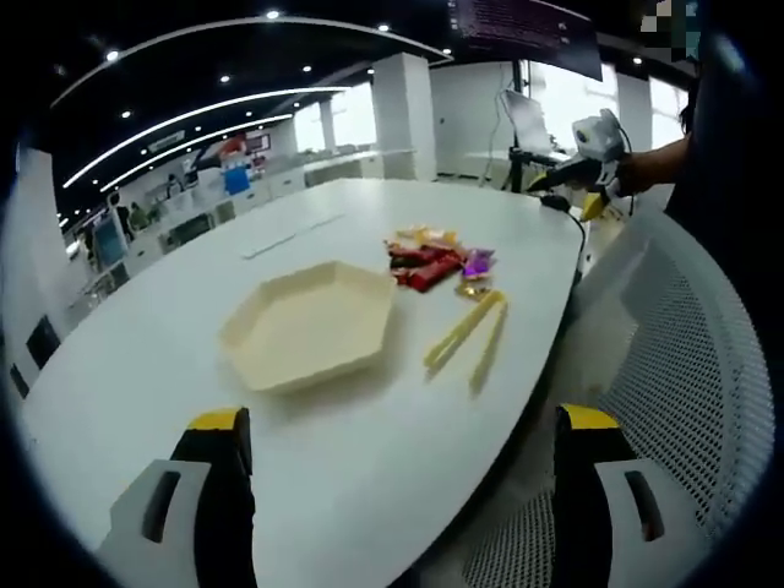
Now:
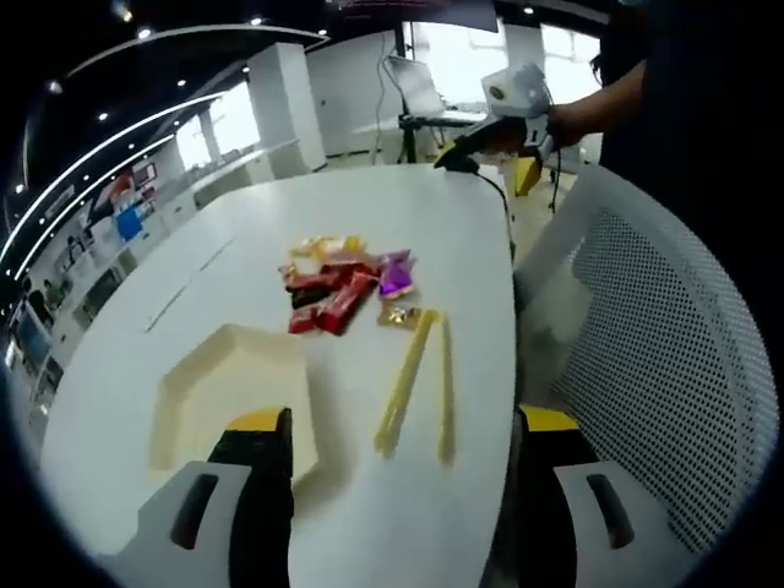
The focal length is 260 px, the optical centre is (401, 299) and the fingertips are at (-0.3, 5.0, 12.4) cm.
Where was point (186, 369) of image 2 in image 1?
[282, 285]
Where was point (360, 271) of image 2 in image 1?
[451, 255]
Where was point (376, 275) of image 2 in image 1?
[463, 261]
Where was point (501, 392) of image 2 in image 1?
[533, 360]
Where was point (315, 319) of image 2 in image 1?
[406, 278]
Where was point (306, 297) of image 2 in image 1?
[403, 262]
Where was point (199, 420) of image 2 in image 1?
[281, 325]
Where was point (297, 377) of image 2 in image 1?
[382, 309]
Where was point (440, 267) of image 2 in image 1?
[515, 269]
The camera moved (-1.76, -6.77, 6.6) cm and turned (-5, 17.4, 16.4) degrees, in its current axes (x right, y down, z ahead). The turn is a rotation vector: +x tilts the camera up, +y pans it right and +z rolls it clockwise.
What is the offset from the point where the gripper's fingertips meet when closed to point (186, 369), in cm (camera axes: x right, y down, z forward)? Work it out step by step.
In image 1: (282, 285)
Lens distortion: too large to triangulate
Depth by eye ~ 21.4 cm
Right of the camera ~ -24.6 cm
Down from the camera ~ 8.0 cm
From the fingertips = (right, down, depth) - fingertips = (-24.6, 8.0, 21.4) - (-0.3, 5.0, 12.4) = (-24.3, 3.0, 9.0) cm
Between the fingers? no
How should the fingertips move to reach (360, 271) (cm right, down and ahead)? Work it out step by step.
In image 1: (451, 255)
Lens distortion: small
With the camera's turn undone = (451, 255) rotated by (5, -17.4, -16.4) degrees = (355, 230)
Disparity in y = 230 - 271 = -41 px
Pixels from centre = 230 - 299 = -69 px
Depth = (focal length * move down - pixels from centre * move ahead) / disparity = (260 * (-6.77) - (-69) * 6.6) / (-41) = (-1760.2 - (-455.4)) / (-41) = -1304.8 / (-41) = 31.8 cm
Right of the camera = (x - centre x) * depth / focal length = (360 - 401) * 31.8 / 260 = -5.0 cm
Down from the camera = (y - centre y) * depth / focal length = (271 - 299) * 31.8 / 260 = -3.4 cm
From the fingertips = (right, down, depth) - fingertips = (-5.0, -3.4, 31.8) - (-0.3, 5.0, 12.4) = (-4.7, -8.4, 19.4) cm
Between the fingers? no
